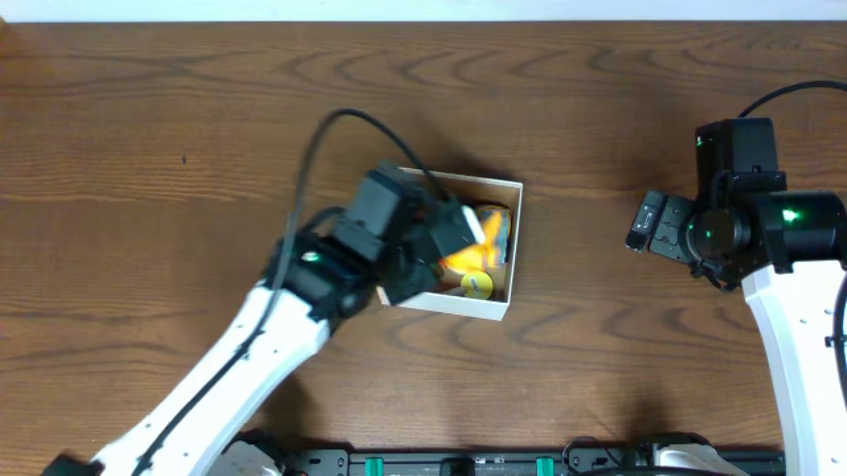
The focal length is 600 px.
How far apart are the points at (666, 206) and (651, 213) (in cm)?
2.3
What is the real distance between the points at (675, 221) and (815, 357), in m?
0.238
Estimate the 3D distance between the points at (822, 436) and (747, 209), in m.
0.166
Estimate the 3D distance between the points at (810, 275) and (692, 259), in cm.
18.2
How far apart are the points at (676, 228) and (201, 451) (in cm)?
49.6
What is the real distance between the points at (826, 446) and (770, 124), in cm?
26.0
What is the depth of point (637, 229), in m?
0.662
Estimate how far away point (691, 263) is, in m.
0.627
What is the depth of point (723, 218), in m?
0.473
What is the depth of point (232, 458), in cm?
64.1
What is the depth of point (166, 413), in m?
0.420
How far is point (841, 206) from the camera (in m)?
0.448
